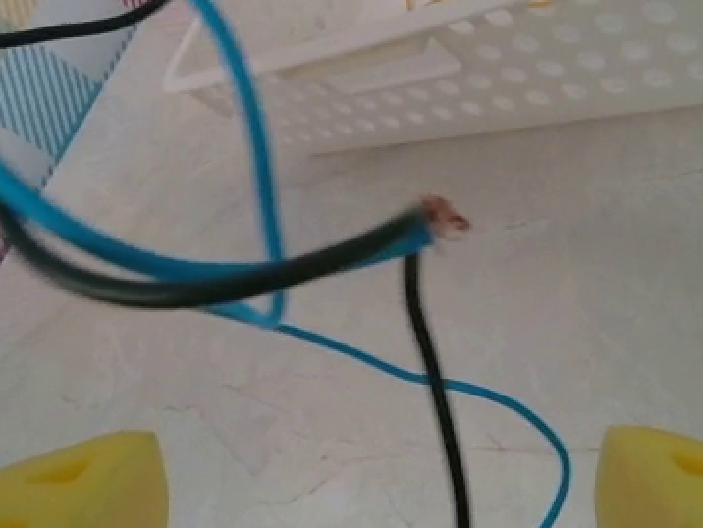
I want a half-size crop that excludes the part of the white basket at pixel (592, 8). Which half do I discard, right or left? -> right
If the two vertical halves of the frame changed places, would the part of the white basket at pixel (592, 8) be found to the right of the centre line? -> no
